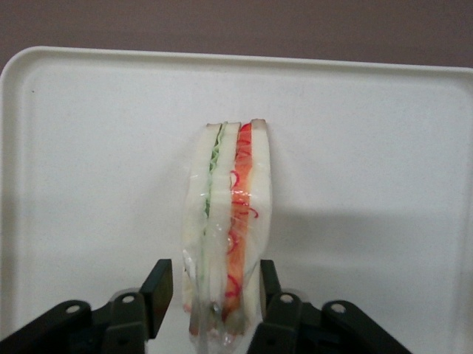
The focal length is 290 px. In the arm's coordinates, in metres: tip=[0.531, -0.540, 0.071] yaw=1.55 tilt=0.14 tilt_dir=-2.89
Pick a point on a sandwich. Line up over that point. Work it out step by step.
Sandwich: pixel (228, 228)
Where the gripper would land: (217, 272)
Offset right in the image ≈ 0.007 m
Offset up in the image ≈ 0.027 m
Image right, in the arm's axes = (cos(yaw), sin(yaw)) = (cos(1.55), sin(1.55)) = (0.021, 1.000)
Image up, in the arm's axes = (-sin(yaw), cos(yaw)) = (-1.000, 0.021)
Move = offset right × image right + offset up × image up = 0.007 × (0.021, 1.000) + 0.027 × (-1.000, 0.021) = (-0.027, 0.008) m
Goal = tip + move = (0.531, -0.540) + (-0.027, 0.008) = (0.504, -0.532) m
Length of the move = √((-0.027)² + 0.008²) = 0.028 m
Lined up before the move (within 0.02 m)? 0.028 ≥ 0.02, so no
